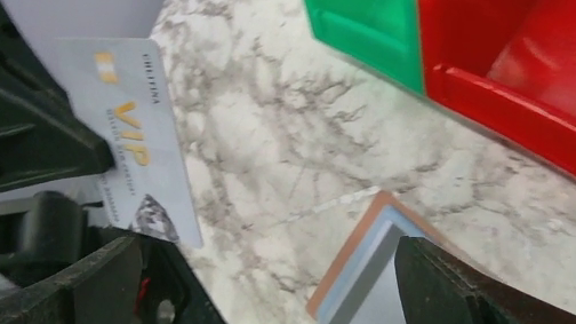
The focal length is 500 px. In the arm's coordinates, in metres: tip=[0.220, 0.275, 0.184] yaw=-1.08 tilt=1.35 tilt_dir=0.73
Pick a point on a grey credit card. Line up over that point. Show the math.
Grey credit card: at (111, 66)
Going straight down, the gripper lands at: (509, 300)
Error right in the image ≈ -0.042 m
Error up in the image ≈ 0.067 m
Image right, in the arm's axes = (cos(yaw), sin(yaw)) = (cos(-1.08), sin(-1.08)) = (0.471, -0.882)
Image up, in the arm's axes = (-sin(yaw), cos(yaw)) = (0.882, 0.471)
Move = error right · image right + error up · image up = -0.042 · (0.471, -0.882) + 0.067 · (0.882, 0.471) = (0.039, 0.069) m
New position = tip + move = (0.220, 0.275) + (0.039, 0.069) = (0.259, 0.344) m
Distance to move = √(0.039² + 0.069²) = 0.079 m
Lined up before moving (within 0.02 m)? 0.079 ≥ 0.02, so no
